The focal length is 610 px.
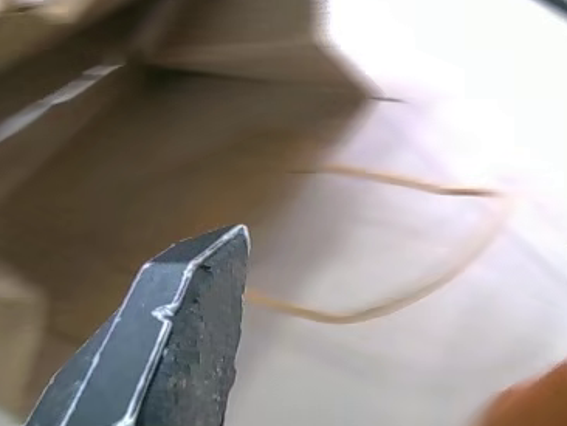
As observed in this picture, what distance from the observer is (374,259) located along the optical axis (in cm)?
26.7

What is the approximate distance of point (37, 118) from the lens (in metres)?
0.304

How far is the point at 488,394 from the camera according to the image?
0.223 metres

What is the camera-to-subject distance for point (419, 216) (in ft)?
0.919

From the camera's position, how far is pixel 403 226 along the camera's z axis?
0.908 ft

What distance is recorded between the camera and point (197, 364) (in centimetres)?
7.8

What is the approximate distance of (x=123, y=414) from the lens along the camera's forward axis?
0.205 ft

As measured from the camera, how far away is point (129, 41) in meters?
0.312

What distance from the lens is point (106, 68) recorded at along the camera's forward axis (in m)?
0.318
